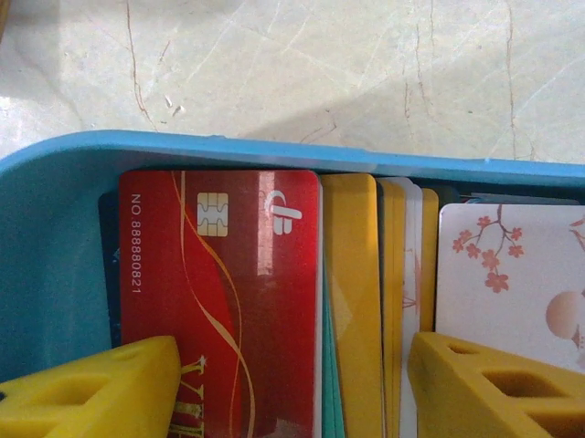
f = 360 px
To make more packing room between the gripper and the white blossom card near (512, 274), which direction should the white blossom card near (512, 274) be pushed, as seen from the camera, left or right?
Right.
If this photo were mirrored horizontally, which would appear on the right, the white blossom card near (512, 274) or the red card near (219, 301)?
The red card.
